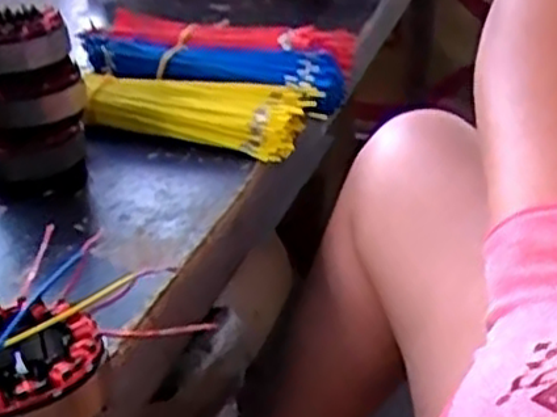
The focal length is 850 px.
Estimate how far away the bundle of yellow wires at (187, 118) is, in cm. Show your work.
Opposite edges: (85, 110), (305, 125)
Real span ≈ 18.5 cm
Span in the image = √((305 − 85)² + (125 − 110)²) = 221 px
Depth = focal length × real span ÷ span in the image = 850 × 18.5 ÷ 221 = 71.2 cm
